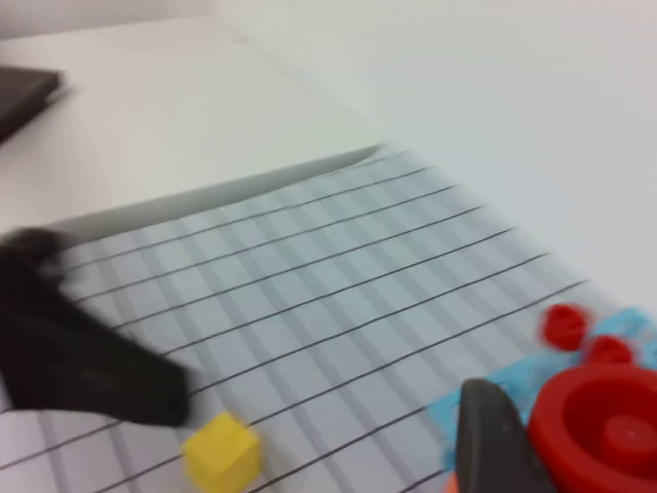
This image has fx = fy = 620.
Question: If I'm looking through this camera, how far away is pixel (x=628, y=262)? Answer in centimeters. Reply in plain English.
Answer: I'd say 51.7 centimeters.

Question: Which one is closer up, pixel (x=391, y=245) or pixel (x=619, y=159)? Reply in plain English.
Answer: That would be pixel (x=619, y=159).

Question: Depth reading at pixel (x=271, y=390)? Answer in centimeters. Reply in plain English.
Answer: Approximately 46.5 centimeters.

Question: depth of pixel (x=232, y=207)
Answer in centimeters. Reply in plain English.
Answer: Approximately 65.2 centimeters.

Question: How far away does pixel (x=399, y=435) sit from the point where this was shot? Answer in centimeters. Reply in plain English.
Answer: Somewhere near 44.0 centimeters.

